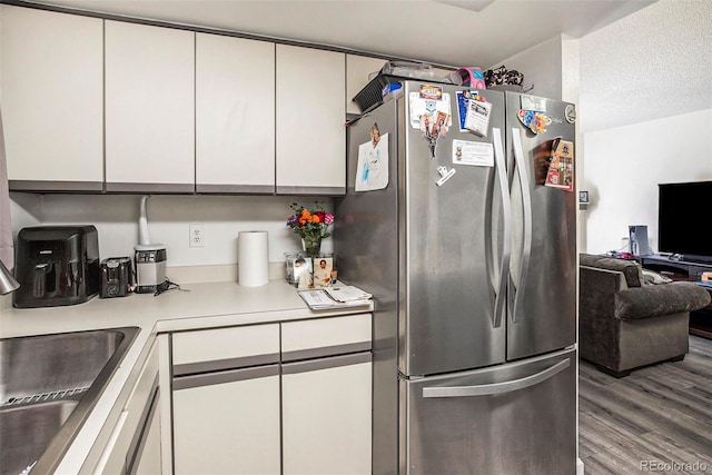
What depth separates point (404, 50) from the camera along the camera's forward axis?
2.12 metres

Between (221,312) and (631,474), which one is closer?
(221,312)

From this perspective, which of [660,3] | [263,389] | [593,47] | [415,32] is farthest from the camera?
[593,47]

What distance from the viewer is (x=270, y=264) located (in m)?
2.22

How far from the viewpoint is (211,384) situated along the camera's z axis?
1.50 m

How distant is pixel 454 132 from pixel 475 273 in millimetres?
559

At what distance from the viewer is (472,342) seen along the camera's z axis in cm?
154

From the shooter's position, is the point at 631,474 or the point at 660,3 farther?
the point at 660,3

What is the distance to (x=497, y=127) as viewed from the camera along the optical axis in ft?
5.08

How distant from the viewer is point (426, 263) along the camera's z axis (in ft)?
4.83

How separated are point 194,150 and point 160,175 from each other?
7.3 inches

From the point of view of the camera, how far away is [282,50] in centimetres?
191

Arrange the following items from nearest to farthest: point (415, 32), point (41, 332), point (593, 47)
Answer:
point (41, 332)
point (415, 32)
point (593, 47)

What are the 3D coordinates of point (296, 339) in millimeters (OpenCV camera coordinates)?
(-249, 428, 1604)

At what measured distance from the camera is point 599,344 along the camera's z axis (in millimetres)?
3076

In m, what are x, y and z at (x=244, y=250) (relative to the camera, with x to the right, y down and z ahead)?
(-0.59, 0.07, 2.02)

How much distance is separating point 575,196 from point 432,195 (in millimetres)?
763

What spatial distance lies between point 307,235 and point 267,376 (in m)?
0.77

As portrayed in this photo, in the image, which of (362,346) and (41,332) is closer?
(41,332)

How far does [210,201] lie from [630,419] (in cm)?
288

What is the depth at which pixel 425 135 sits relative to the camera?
57.8 inches

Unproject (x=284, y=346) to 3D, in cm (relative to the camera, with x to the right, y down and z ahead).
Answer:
(-30, 45, 159)

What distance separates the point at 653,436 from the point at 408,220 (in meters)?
2.10
